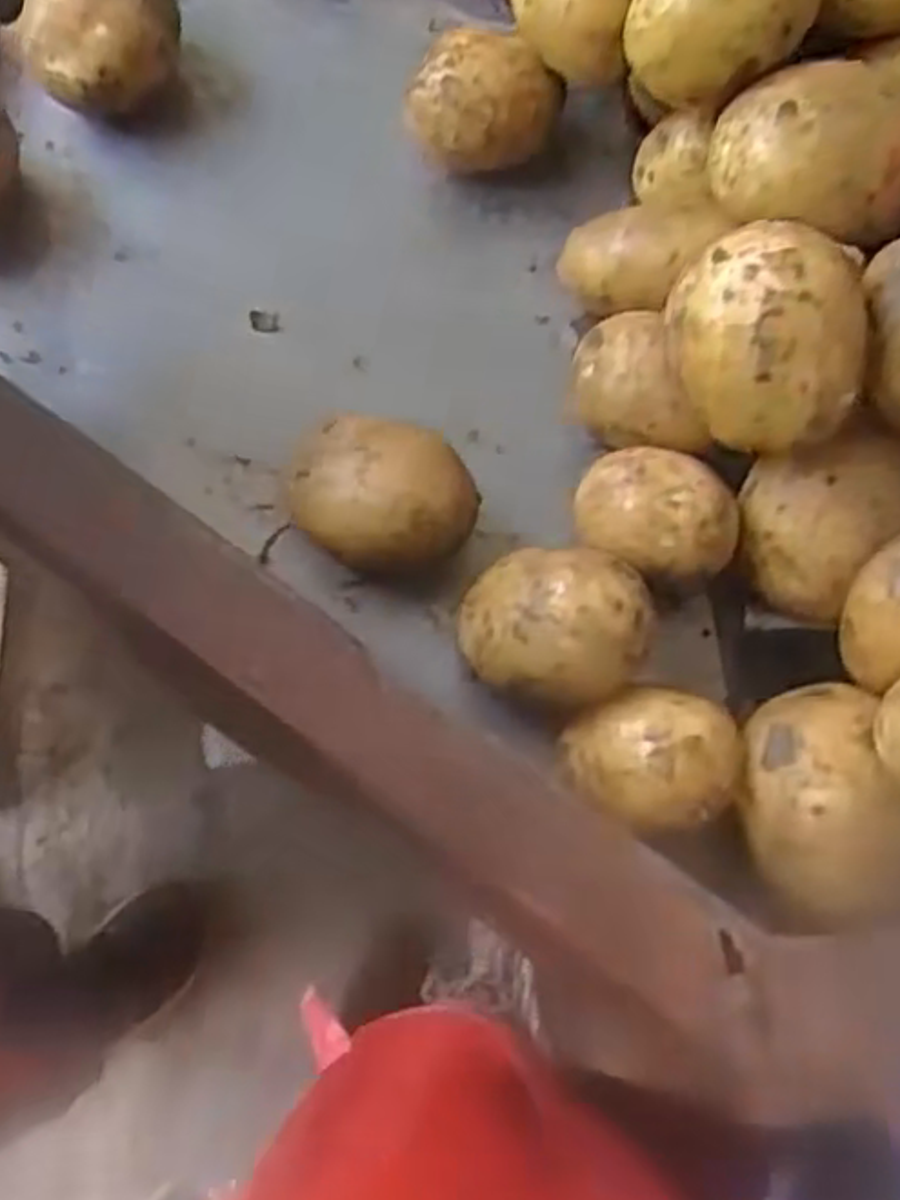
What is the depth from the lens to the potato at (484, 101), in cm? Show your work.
Edges: (404, 101), (563, 101)
Real size across the view: about 6.0 cm
Size in pixels = 563 - 404 = 159 px
Focal length: about 1170 px
Distance = focal length * real size / size in pixels = 1170 * 6.0 / 159 = 44.2 cm
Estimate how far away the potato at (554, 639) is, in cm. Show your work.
Edges: (456, 627), (654, 627)
Real size across the view: about 6.1 cm
Size in pixels = 654 - 456 = 198 px
Distance = focal length * real size / size in pixels = 1170 * 6.1 / 198 = 36.0 cm
